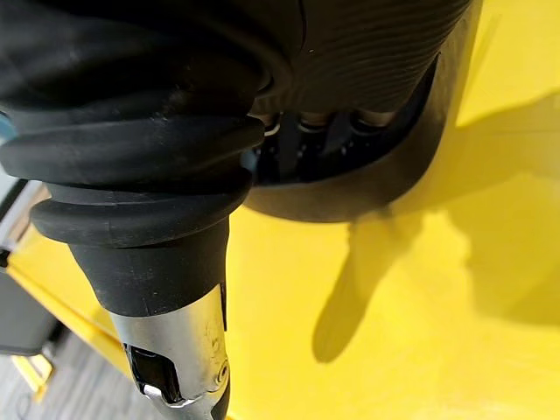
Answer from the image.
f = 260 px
(1) Is the point at x=191, y=366 or is the point at x=330, y=308 the farther one from the camera?
Solution: the point at x=330, y=308
(2) Is the point at x=332, y=311 or is the point at x=388, y=48 the farther one from the camera?
Solution: the point at x=332, y=311
(3) Is the point at x=164, y=287 or is the point at x=556, y=122 the farther one from the camera?
Solution: the point at x=556, y=122
(4) depth of the point at x=152, y=343
Solution: 2.8 inches
(5) Checking: how far is the point at x=164, y=287 from the point at x=388, y=48?
Solution: 3.1 inches
